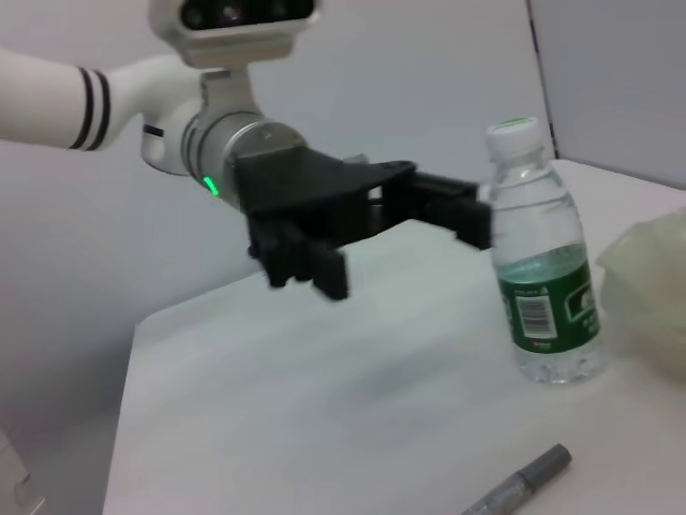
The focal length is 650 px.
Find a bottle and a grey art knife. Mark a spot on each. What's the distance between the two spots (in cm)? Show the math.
Bottle: pixel (541, 269), depth ≈ 40.9 cm
Grey art knife: pixel (520, 483), depth ≈ 35.7 cm
Offset in the image plane ≈ 11.9 cm
Depth offset = 40.9 - 35.7 = 5.2 cm
Distance = √(offset in the image plane² + depth offset²) = √(11.9² + 5.2²) = 13.0 cm
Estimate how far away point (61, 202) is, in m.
0.770
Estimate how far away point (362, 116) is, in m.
0.828
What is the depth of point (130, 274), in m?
0.818
